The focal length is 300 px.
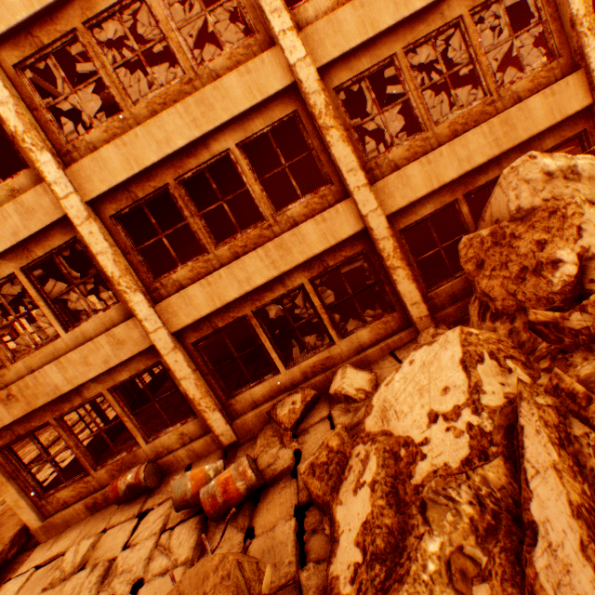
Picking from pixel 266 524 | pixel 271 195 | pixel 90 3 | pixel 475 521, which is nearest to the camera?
pixel 475 521

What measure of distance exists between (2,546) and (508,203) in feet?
40.3

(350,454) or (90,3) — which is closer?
(350,454)

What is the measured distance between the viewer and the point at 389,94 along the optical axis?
10328 millimetres

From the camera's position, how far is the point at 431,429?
10.4ft

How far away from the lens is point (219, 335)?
18.2m

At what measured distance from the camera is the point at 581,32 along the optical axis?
552cm

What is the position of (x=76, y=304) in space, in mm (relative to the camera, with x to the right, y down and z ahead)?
(-8152, 257, 10984)

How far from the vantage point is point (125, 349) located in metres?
6.26

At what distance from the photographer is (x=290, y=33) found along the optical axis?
532 cm

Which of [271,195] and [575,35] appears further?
[271,195]

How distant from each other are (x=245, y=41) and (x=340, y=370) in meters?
6.56

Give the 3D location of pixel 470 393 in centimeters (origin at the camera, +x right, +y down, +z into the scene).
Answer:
(177, 98, 303)

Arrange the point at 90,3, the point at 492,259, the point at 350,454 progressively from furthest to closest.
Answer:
the point at 90,3, the point at 492,259, the point at 350,454

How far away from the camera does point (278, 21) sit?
528 cm

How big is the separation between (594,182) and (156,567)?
8.79 m

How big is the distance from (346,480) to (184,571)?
2.75 metres

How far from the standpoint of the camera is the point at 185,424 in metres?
6.75

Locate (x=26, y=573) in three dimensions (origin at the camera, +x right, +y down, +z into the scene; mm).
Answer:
(-5483, 5577, 6020)

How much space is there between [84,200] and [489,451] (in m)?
7.30

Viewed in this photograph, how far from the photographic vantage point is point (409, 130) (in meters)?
12.5

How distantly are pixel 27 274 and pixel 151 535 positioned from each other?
5554mm

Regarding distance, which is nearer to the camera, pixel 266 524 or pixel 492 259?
pixel 266 524
